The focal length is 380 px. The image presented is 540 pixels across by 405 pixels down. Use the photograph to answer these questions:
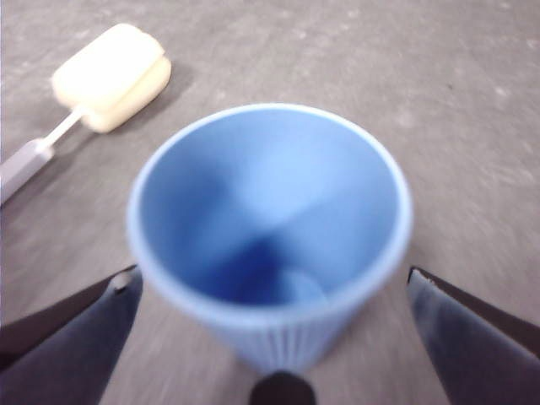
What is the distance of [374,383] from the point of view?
0.178 meters

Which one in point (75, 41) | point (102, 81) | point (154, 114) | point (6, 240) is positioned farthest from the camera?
point (75, 41)

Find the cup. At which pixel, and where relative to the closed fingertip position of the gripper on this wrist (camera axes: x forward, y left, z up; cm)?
(270, 244), offset (4.8, 0.3, 0.5)

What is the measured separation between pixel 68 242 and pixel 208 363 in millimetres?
114

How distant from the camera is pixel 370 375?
0.180 meters

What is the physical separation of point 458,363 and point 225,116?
103 millimetres

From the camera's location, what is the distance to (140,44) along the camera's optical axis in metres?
0.272

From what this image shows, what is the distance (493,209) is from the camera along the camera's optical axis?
0.234 m

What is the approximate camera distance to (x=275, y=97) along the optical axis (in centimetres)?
30.7

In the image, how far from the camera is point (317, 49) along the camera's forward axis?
0.346 meters

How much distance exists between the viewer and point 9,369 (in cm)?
7.2

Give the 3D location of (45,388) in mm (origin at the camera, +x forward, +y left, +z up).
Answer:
(82, 50, -41)

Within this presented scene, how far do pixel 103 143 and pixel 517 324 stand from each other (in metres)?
0.271

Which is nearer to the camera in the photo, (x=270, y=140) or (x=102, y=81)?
(x=270, y=140)

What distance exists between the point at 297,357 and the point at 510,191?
0.597 feet

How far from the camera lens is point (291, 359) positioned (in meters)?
0.148

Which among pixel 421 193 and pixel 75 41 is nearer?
pixel 421 193

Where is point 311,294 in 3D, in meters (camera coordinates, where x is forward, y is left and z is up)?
(0.194, -0.018, -0.048)
